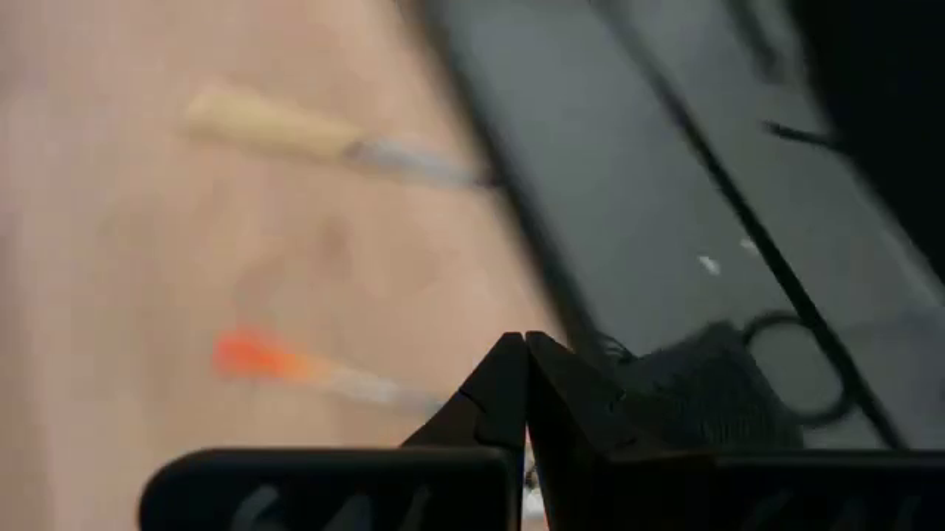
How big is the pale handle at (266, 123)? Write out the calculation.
Real size ≈ 11.7 cm
Edges: (192, 102), (350, 147)
Size in the image = √((350 − 192)² + (147 − 102)²) = 164 px
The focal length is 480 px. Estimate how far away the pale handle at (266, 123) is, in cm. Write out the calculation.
Distance = focal length × real size / size in the image = 480 × 11.7 / 164 = 34.2 cm
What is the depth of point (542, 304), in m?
0.340
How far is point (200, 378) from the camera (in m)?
0.279
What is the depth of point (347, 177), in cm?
34.7
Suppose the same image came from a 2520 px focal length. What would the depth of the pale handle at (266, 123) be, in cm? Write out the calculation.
Distance = focal length × real size / size in the image = 2520 × 11.7 / 164 = 179.8 cm
